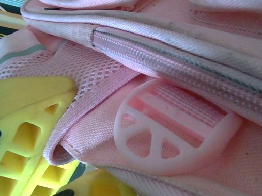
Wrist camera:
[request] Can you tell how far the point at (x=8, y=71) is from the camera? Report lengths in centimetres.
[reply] 11.3cm
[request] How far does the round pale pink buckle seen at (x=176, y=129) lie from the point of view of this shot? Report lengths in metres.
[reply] 0.070m
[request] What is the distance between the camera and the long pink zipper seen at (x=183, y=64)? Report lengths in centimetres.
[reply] 7.1cm
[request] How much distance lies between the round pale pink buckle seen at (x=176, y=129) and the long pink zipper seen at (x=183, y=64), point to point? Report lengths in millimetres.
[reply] 23mm
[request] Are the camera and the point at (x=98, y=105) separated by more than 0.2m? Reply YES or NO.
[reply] NO
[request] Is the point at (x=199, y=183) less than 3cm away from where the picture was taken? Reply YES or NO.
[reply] NO
